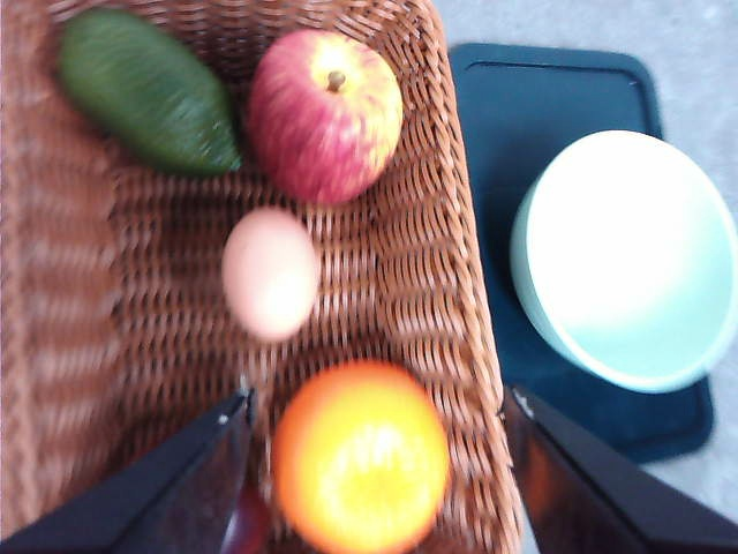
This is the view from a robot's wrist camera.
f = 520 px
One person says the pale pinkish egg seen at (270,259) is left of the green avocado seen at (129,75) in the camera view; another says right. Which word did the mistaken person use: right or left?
Left
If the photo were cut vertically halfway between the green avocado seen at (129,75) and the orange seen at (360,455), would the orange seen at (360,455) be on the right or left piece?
Right
